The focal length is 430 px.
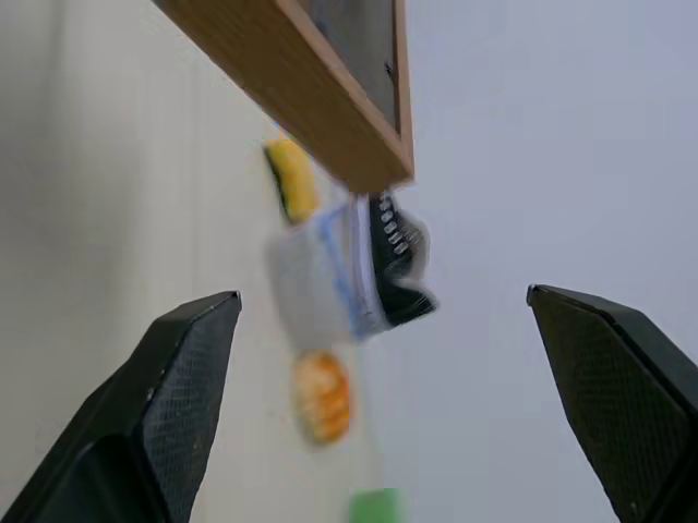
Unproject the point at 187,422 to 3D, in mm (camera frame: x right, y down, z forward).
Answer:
(-26, 27, 70)

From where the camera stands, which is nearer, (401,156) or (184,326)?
(184,326)

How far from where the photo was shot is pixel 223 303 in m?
0.094

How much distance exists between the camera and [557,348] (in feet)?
0.301

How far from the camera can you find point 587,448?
8.1 cm

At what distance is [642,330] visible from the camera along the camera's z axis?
71 millimetres

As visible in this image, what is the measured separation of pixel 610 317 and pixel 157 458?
7.6 centimetres

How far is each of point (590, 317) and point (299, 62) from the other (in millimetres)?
87

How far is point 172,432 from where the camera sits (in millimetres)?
65

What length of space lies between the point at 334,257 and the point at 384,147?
0.860 feet

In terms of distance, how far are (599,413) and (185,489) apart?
7.2 cm

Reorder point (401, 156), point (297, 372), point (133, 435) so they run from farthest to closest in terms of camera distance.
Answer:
point (297, 372) > point (401, 156) > point (133, 435)

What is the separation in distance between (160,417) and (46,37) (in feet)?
0.774

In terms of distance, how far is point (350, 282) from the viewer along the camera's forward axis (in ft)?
1.289

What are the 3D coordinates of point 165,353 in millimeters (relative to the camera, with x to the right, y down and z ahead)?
(-29, 15, 68)

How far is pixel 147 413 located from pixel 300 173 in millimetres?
415

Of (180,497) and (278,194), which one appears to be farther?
(278,194)

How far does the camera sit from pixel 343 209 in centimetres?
42.1

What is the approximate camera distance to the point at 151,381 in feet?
0.207

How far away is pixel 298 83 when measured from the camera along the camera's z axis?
113mm

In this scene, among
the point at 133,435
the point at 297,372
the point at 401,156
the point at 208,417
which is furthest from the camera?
the point at 297,372

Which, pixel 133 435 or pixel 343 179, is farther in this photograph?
pixel 343 179

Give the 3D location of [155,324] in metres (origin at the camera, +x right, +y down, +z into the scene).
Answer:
(-0.034, 0.011, 0.077)
